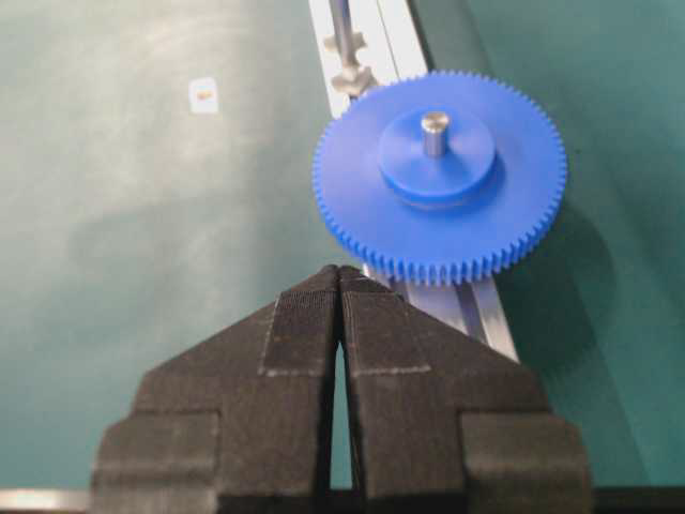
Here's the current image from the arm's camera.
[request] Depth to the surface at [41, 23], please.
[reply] about 52.8 cm
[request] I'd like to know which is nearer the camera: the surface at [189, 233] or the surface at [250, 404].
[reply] the surface at [250, 404]
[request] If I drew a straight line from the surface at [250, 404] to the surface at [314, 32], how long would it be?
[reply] about 42.8 cm
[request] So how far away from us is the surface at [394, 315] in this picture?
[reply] about 11.9 cm
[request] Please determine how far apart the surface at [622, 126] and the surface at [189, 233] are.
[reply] about 25.7 cm
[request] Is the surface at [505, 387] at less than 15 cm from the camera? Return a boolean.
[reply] true
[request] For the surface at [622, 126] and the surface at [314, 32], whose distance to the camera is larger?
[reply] the surface at [314, 32]
